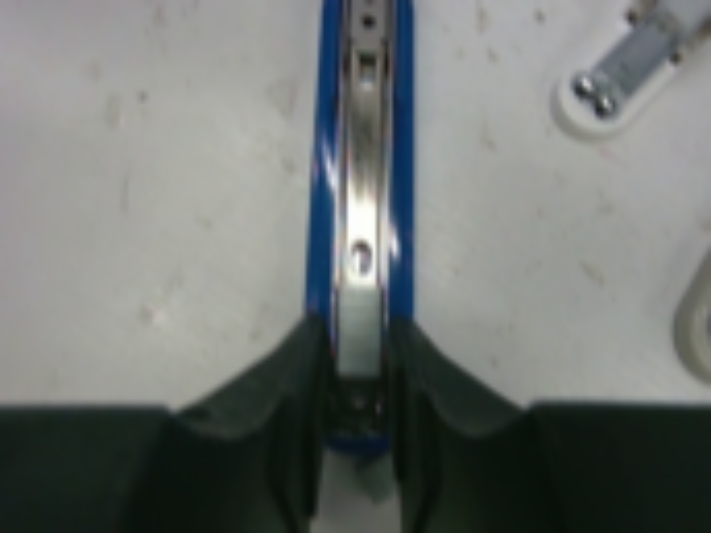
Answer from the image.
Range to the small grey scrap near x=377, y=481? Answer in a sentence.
The small grey scrap near x=377, y=481 sits about 6.1 inches away.
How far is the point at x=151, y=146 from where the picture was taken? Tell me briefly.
Depth: 6.6 inches.
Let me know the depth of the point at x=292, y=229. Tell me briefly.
About 6.5 inches.
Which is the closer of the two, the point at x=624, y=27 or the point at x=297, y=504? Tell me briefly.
The point at x=297, y=504, by the look of it.
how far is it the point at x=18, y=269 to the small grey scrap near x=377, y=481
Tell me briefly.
approx 5.5 inches
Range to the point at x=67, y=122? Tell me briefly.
6.6 inches from the camera.
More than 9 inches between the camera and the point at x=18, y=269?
no
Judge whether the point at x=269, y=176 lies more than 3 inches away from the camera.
yes
